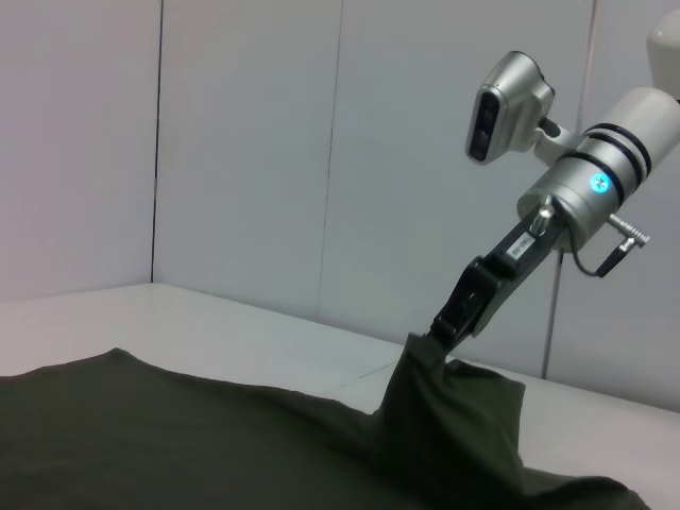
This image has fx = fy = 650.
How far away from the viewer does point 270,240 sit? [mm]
About 1128 millimetres from the camera.
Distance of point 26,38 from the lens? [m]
The camera is 0.986 metres from point 26,38.
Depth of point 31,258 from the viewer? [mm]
Depth: 1057 millimetres.
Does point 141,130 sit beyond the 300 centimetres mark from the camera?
no
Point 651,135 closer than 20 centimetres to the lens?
no
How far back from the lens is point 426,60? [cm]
93.7 centimetres from the camera.
